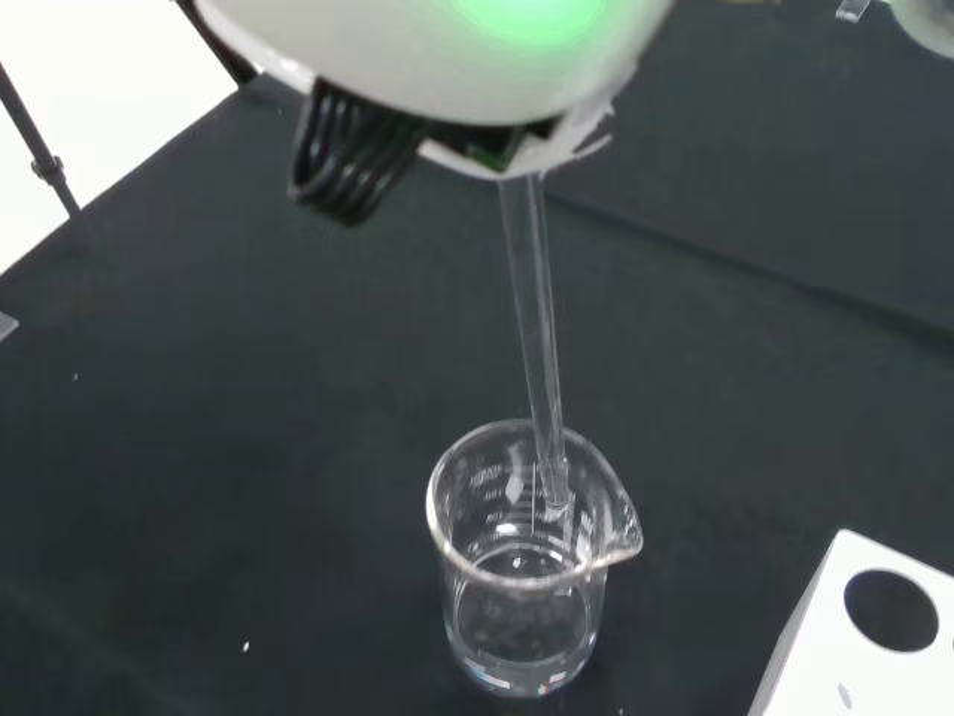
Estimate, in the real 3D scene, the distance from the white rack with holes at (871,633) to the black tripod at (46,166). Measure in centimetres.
Roughly 115.6 cm.

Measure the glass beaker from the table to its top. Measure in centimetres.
Its top is 9.9 cm up.

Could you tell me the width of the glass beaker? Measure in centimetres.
Around 7.0 cm, I'd say.

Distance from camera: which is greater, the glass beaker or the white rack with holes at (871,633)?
The glass beaker is farther.

